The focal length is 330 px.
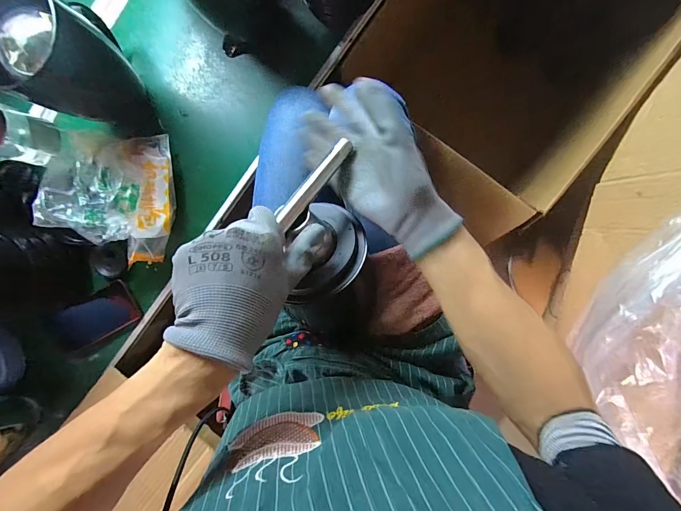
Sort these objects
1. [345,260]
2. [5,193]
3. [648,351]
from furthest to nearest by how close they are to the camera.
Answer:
[5,193] → [648,351] → [345,260]

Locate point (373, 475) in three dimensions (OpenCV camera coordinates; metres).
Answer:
(0.021, 0.141, 0.212)

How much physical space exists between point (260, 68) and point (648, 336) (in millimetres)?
642

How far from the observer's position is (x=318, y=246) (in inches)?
11.82

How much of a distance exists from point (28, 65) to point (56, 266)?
1.025 ft

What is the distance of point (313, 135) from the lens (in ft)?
1.202

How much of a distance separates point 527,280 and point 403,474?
1036 millimetres

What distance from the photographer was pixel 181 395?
22.4cm

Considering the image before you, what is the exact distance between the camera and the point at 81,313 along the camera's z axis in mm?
614

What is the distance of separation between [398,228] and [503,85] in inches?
32.74

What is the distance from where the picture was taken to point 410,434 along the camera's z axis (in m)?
0.248

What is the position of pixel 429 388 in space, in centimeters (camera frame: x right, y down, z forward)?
(11.1, 16.5, 41.1)

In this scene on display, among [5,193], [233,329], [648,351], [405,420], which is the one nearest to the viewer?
[233,329]

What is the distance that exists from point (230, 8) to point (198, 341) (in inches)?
20.60

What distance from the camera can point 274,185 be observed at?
1.430 ft

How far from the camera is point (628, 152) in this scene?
52.3 cm

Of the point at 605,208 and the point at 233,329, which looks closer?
the point at 233,329

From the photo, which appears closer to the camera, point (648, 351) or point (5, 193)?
point (648, 351)

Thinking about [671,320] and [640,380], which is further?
[640,380]

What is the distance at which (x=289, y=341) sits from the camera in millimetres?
436

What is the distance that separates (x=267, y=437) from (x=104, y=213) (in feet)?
1.225

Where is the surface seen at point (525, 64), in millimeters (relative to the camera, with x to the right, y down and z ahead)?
(473, -487, 847)

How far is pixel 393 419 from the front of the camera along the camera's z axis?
0.267 m
